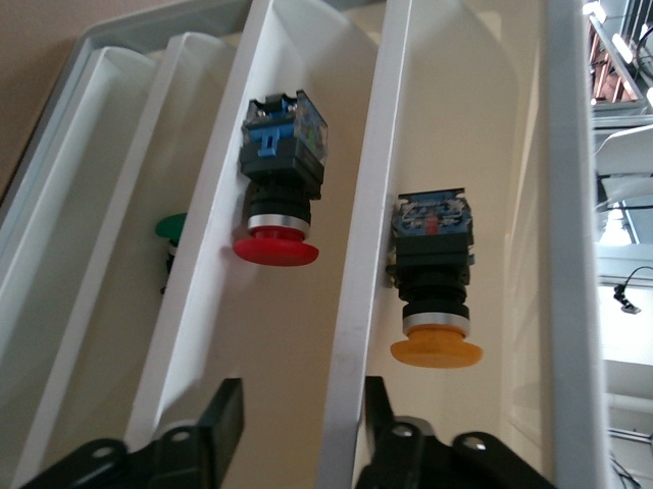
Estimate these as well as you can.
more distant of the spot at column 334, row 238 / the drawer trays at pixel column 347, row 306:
The spot at column 334, row 238.
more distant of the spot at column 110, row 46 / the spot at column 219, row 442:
The spot at column 110, row 46.
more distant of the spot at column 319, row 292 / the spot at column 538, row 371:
The spot at column 319, row 292.
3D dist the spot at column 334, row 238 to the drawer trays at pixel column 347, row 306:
90 millimeters.
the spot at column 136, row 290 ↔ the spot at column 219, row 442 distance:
110 millimeters.
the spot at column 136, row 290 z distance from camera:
206 millimeters.
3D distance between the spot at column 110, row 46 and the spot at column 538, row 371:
295 millimeters.
